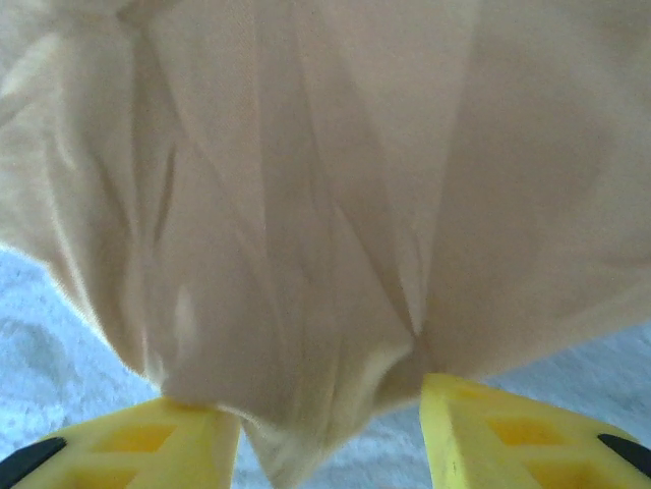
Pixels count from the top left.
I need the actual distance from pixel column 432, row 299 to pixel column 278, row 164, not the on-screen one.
5.1 cm.

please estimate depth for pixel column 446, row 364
10.4 cm.

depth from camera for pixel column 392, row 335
10.3 cm.

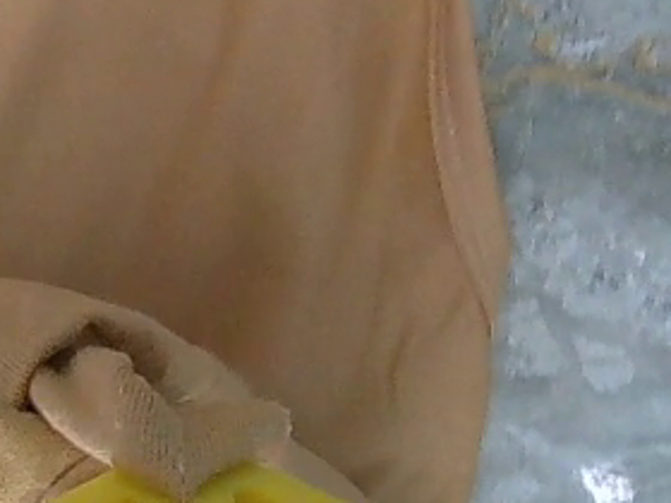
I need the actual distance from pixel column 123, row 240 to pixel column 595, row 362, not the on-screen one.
11.7 cm.

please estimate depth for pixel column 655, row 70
22.2 cm.

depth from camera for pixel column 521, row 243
23.1 cm.

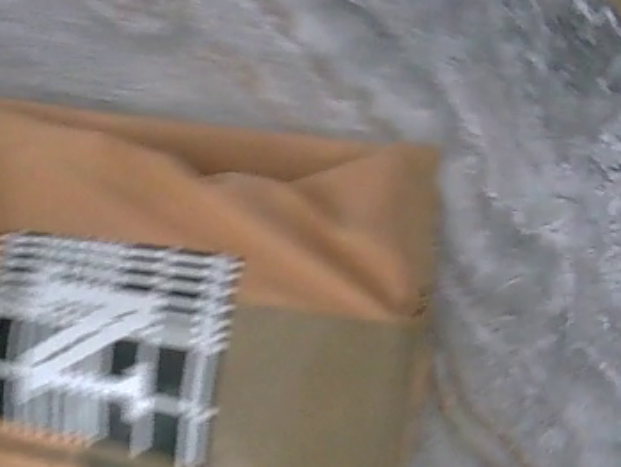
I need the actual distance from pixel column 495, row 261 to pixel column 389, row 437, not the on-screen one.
5.4 cm.

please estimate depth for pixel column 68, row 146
19.8 cm.

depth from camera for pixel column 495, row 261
18.7 cm.

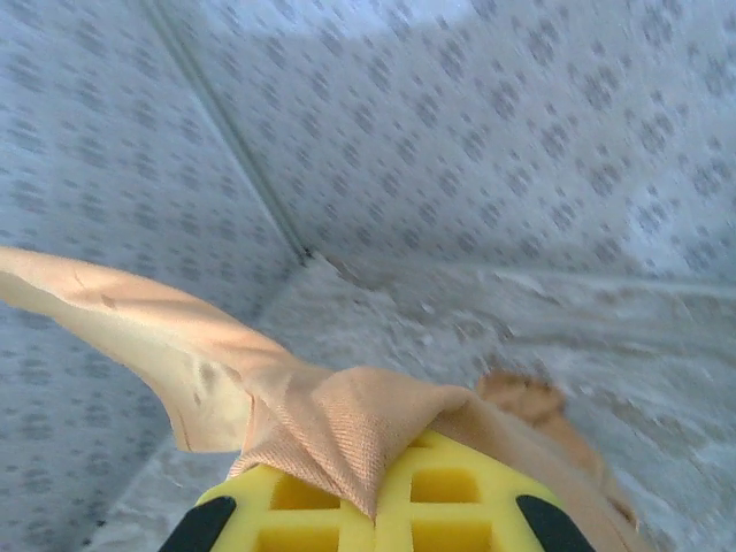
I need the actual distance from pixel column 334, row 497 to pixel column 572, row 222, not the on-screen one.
69.1 cm.

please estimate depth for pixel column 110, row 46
71.0 cm.

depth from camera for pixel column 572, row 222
67.6 cm.

